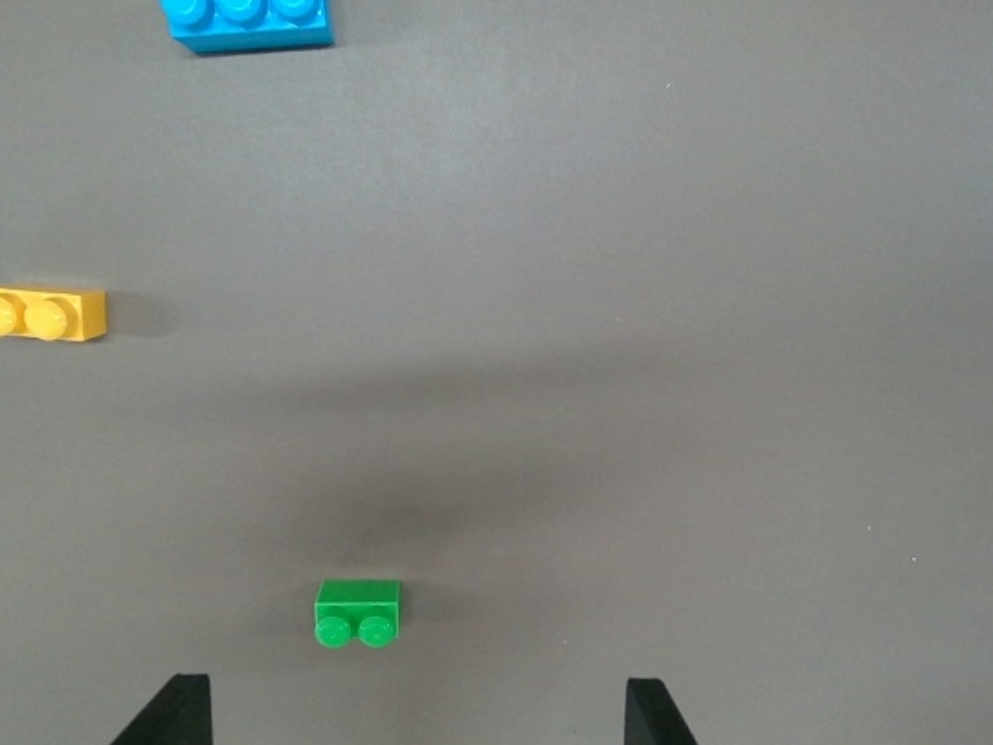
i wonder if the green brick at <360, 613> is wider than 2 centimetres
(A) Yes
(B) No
(A) Yes
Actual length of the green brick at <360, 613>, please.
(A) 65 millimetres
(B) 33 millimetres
(A) 65 millimetres
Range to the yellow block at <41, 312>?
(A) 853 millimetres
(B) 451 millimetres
(B) 451 millimetres
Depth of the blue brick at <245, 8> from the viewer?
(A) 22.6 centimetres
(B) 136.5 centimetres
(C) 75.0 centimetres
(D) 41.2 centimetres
(D) 41.2 centimetres
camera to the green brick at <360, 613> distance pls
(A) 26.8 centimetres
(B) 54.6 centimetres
(B) 54.6 centimetres
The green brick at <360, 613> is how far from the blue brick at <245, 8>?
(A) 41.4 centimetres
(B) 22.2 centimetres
(A) 41.4 centimetres
